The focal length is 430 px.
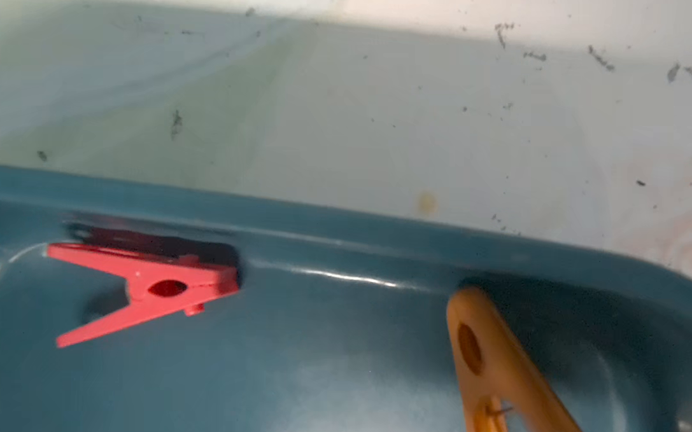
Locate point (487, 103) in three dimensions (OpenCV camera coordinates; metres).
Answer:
(0.045, -0.033, 0.131)

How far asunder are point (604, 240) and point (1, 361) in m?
0.199

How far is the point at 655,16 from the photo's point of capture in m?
0.118

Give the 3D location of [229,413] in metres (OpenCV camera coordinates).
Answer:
(-0.036, 0.060, 0.148)

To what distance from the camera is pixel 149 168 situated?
16.0 cm

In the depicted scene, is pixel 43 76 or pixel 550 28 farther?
pixel 43 76

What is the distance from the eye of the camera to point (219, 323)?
14.9 cm

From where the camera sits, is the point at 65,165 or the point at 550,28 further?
the point at 65,165

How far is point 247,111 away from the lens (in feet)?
0.497

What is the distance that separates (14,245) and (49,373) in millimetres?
40

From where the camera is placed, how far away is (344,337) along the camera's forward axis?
138 mm

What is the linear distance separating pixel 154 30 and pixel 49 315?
0.094m

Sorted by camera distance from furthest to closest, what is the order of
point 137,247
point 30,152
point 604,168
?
point 30,152, point 137,247, point 604,168

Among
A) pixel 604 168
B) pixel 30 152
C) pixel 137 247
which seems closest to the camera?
pixel 604 168

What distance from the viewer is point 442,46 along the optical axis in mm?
135

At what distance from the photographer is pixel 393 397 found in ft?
0.440

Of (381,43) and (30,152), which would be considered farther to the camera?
(30,152)

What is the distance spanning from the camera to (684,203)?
0.375 ft

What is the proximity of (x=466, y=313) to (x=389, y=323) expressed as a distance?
2.7cm

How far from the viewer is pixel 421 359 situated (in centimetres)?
13.2

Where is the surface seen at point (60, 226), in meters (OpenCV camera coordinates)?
(-0.088, 0.004, 0.160)

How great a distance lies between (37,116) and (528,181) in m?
0.165
